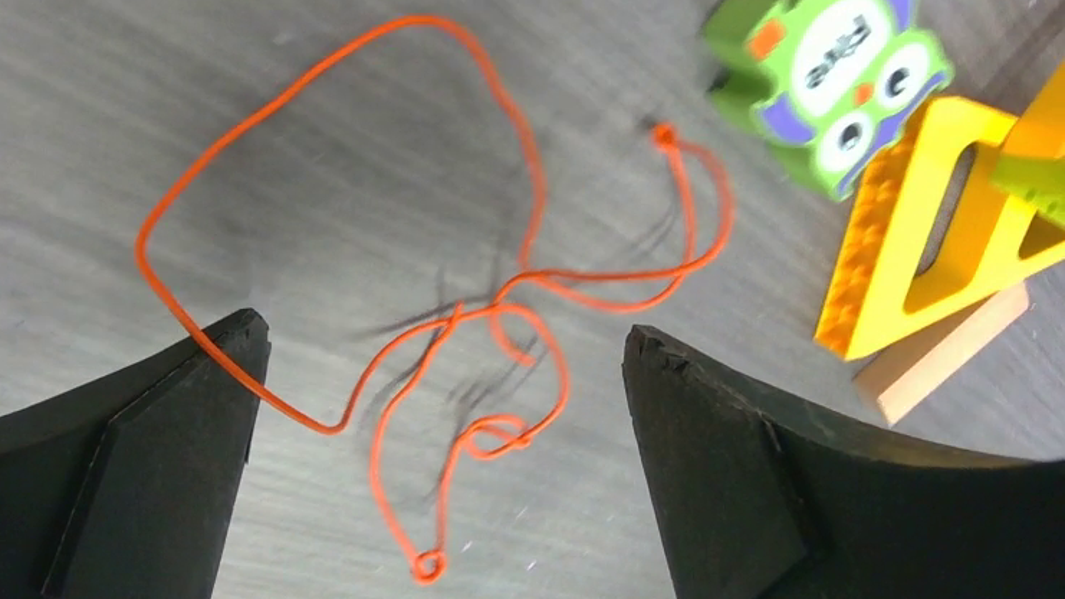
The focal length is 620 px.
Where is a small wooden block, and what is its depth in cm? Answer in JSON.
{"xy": [923, 359], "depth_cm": 25.0}
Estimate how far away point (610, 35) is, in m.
0.16
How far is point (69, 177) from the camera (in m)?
0.13
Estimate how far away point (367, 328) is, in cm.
17.4
